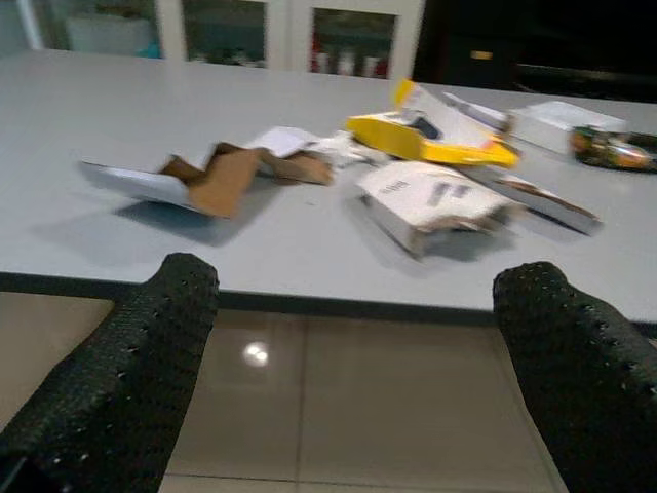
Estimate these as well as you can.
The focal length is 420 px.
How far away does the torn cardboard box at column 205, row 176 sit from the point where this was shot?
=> 337 millimeters.
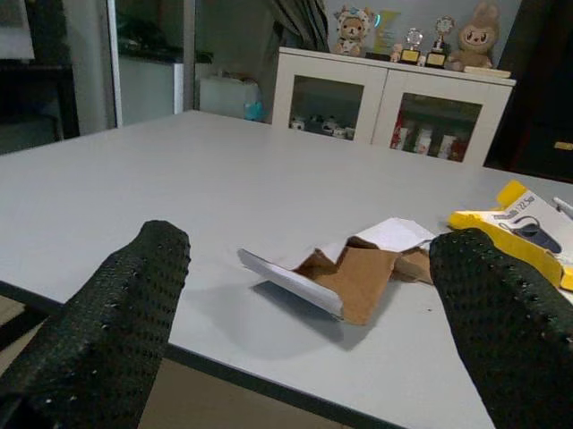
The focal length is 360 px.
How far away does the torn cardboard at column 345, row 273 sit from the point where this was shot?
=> 311 millimeters.
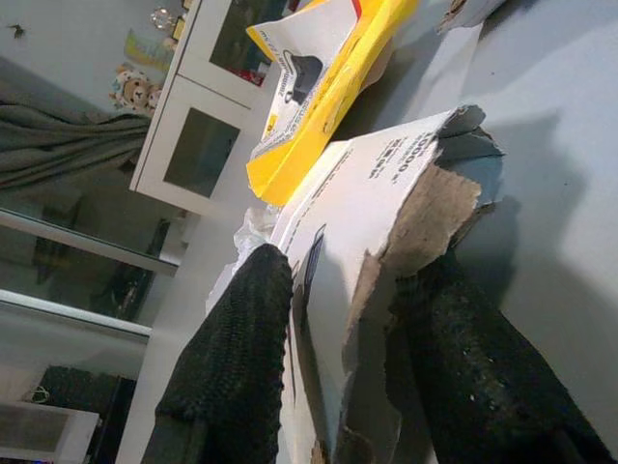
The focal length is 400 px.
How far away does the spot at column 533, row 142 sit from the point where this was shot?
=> 96 millimeters.
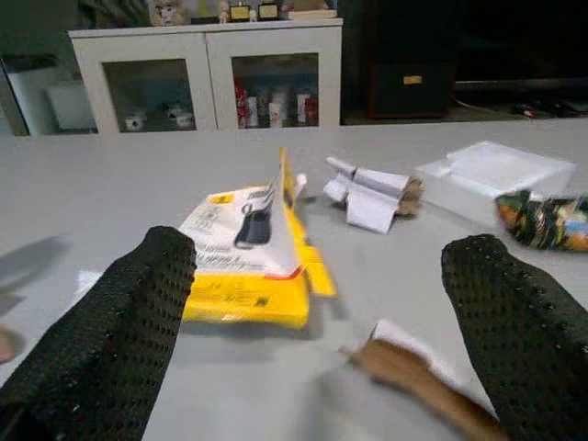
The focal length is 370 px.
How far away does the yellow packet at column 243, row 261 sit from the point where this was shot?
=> 258 millimeters.
